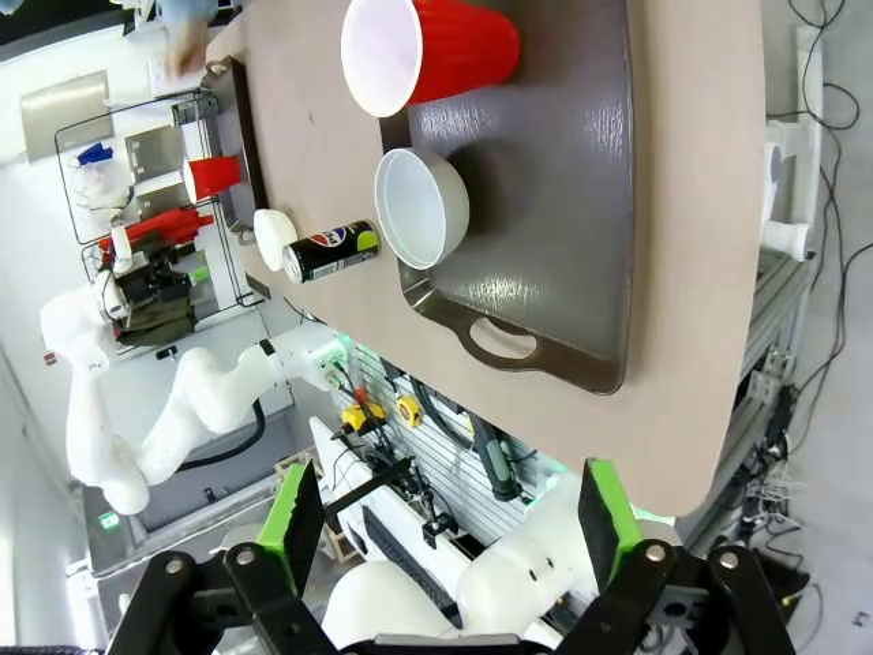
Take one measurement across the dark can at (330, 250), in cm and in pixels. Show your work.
True size ≈ 4.9 cm
Edge pixels: (325, 233), (337, 270)
Size in the image = √((337 − 325)² + (270 − 233)²) = 39 px
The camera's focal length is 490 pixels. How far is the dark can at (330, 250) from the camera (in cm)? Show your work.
Depth = focal length × true size / size in the image = 490 × 4.9 / 39 = 61.6 cm
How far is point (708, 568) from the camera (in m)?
0.087
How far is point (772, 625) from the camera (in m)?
0.064
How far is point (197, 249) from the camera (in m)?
3.975
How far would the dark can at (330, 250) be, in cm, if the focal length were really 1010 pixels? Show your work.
Depth = focal length × true size / size in the image = 1010 × 4.9 / 39 = 126.9 cm
